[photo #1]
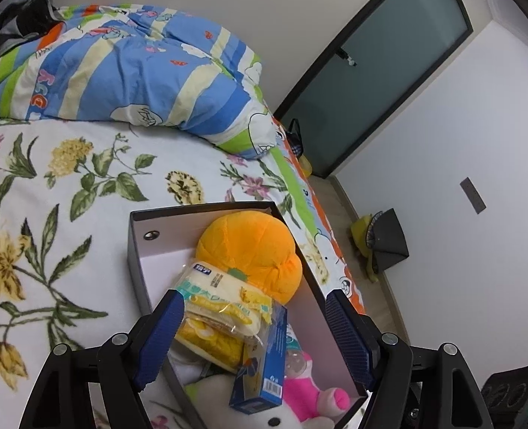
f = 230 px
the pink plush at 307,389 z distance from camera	223 mm
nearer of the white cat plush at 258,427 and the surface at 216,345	the white cat plush at 258,427
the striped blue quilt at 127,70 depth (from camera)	320 mm
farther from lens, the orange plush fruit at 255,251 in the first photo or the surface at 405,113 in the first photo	the surface at 405,113 in the first photo
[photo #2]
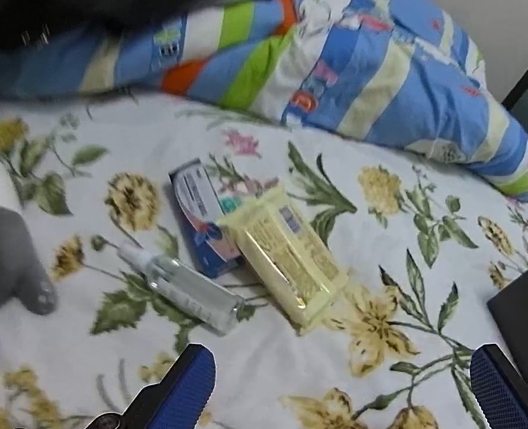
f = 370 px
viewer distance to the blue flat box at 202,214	399 mm
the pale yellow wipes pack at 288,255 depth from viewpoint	379 mm
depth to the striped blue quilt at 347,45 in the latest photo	533 mm
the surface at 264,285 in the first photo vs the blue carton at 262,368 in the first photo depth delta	103 mm
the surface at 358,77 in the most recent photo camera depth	551 mm
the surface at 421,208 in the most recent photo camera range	552 mm
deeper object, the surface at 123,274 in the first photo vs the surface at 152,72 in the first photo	the surface at 152,72 in the first photo
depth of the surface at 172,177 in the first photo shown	410 mm
